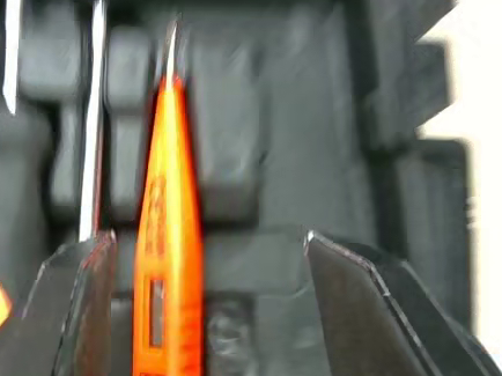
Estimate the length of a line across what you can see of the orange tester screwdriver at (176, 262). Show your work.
Actual size ≈ 1.8 cm
Edges: (135, 262), (201, 262)
Size in pixels = 201 - 135 = 66 px
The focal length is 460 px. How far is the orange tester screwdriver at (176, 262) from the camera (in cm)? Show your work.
Depth = focal length × actual size / size in pixels = 460 × 1.8 / 66 = 12.5 cm
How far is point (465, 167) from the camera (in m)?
0.12
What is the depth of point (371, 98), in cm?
12.6
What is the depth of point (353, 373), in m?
0.08
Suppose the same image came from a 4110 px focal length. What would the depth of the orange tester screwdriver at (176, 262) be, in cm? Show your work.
Depth = focal length × actual size / size in pixels = 4110 × 1.8 / 66 = 112.1 cm
